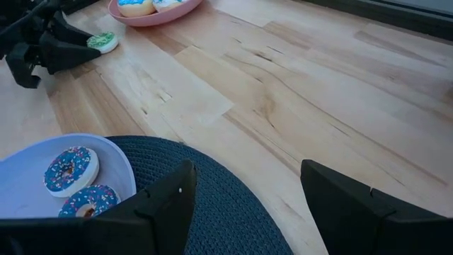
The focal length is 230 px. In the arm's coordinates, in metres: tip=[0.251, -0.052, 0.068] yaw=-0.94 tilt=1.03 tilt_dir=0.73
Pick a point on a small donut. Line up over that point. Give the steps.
Small donut: at (73, 170)
Going straight down, the gripper lands at: (259, 219)
Offset right in the image ≈ -0.162 m
Offset up in the image ≈ 0.044 m
Image right, in the arm's axes = (cos(yaw), sin(yaw)) = (cos(-0.94), sin(-0.94)) = (0.590, -0.808)
Image up, in the arm's axes = (-sin(yaw), cos(yaw)) = (0.808, 0.590)
Move = offset right × image right + offset up × image up = -0.162 × (0.590, -0.808) + 0.044 × (0.808, 0.590) = (-0.060, 0.157) m
Goal = tip + move = (0.251, -0.052) + (-0.060, 0.157) = (0.191, 0.105) m
Length of the move = √((-0.060)² + 0.157²) = 0.168 m
Lined up before moving (within 0.02 m)? 0.168 ≥ 0.02, so no
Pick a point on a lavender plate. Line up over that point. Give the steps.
Lavender plate: at (27, 201)
Going straight down, the gripper lands at: (259, 219)
Offset right in the image ≈ -0.216 m
Offset up in the image ≈ 0.025 m
Image right, in the arm's axes = (cos(yaw), sin(yaw)) = (cos(-0.94), sin(-0.94)) = (0.590, -0.808)
Image up, in the arm's axes = (-sin(yaw), cos(yaw)) = (0.808, 0.590)
Move = offset right × image right + offset up × image up = -0.216 × (0.590, -0.808) + 0.025 × (0.808, 0.590) = (-0.107, 0.189) m
Goal = tip + move = (0.251, -0.052) + (-0.107, 0.189) = (0.144, 0.137) m
Length of the move = √((-0.107)² + 0.189²) = 0.217 m
Lined up before moving (within 0.02 m)? 0.217 ≥ 0.02, so no
